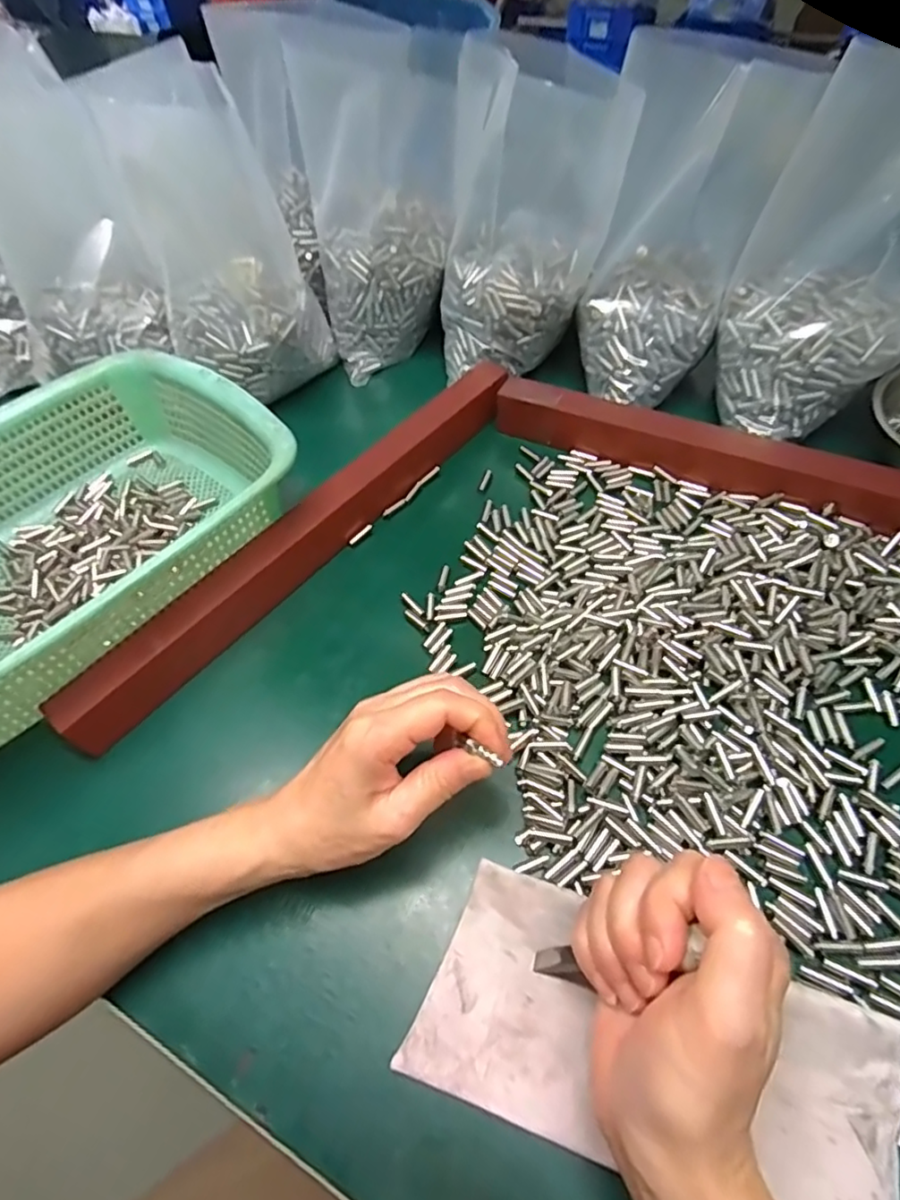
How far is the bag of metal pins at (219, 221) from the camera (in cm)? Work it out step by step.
Edge pixels: (129, 55), (275, 400)
Real size ≈ 30.2 cm
Size in the image = sqrt((275 - 129)^2 + (400 - 55)^2) = 375 px
Focal length ≈ 600 px
Depth = focal length * real size / size in the image = 600 * 30.2 / 375 = 48.3 cm
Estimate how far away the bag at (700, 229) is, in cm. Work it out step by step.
Edge pixels: (736, 38), (650, 408)
Real size ≈ 27.7 cm
Size in the image = sqrt((736 - 650)^2 + (408 - 38)^2) = 380 px
Depth = focal length * real size / size in the image = 600 * 27.7 / 380 = 43.7 cm
